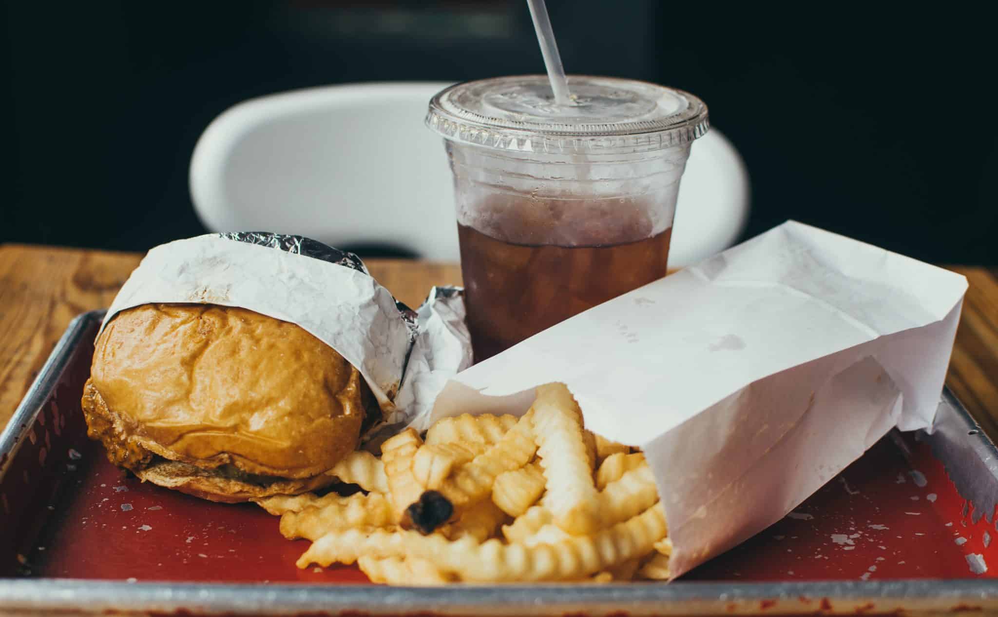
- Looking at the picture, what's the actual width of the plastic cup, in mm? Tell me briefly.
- I'd estimate 109mm.
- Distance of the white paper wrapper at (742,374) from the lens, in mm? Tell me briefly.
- Its depth is about 412mm.
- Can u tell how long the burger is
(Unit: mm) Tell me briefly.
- Roughly 92mm at its longest.
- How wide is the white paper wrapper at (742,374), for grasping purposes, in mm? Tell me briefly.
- 94mm, roughly.
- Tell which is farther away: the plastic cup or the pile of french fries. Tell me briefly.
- The plastic cup is the farther one.
